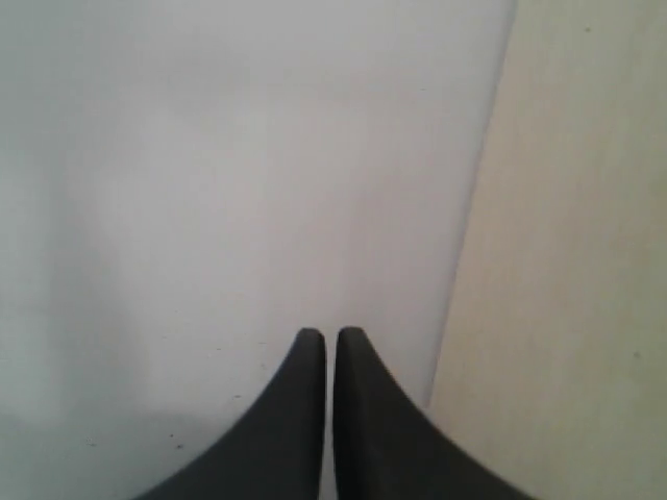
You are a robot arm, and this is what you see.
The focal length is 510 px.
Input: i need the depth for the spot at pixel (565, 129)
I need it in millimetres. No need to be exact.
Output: About 458 mm.
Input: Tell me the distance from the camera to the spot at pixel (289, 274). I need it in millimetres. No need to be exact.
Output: I'd say 741 mm.
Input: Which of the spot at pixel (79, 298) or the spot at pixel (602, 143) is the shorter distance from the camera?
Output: The spot at pixel (602, 143) is closer to the camera.
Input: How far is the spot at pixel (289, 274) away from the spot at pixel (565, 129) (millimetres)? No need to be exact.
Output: My estimate is 419 mm.
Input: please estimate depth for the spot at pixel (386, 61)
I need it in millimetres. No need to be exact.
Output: 602 mm from the camera.
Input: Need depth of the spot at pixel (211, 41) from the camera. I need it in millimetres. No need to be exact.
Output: Estimated at 590 mm.
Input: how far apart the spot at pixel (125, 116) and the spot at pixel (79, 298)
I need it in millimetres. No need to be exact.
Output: About 288 mm, straight-line.
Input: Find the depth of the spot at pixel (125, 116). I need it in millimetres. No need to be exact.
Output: It's about 628 mm away.
